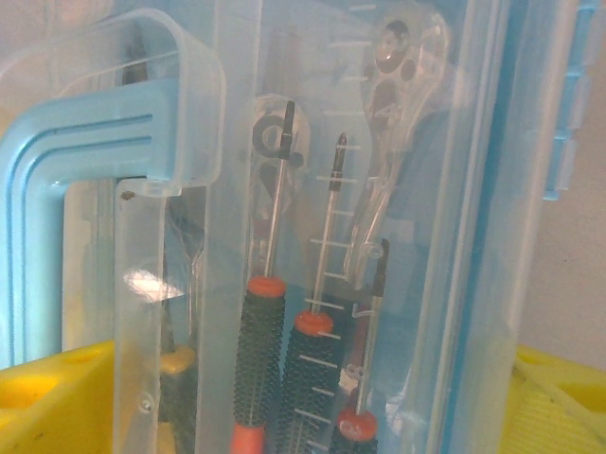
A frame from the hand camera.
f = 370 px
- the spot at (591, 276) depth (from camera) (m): 0.15
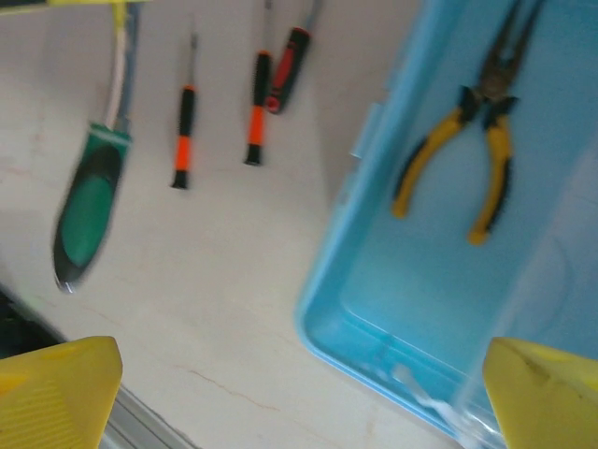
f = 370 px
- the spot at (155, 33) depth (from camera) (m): 0.36
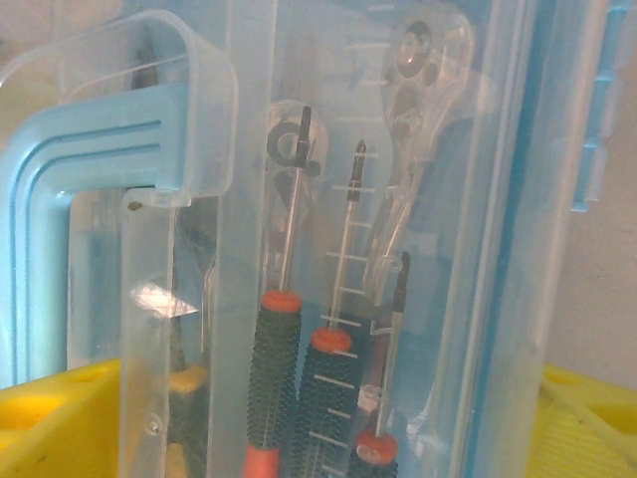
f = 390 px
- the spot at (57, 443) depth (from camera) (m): 0.06
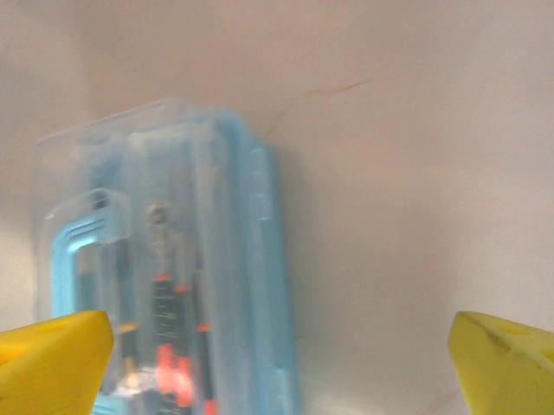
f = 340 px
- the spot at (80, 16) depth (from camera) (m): 0.41
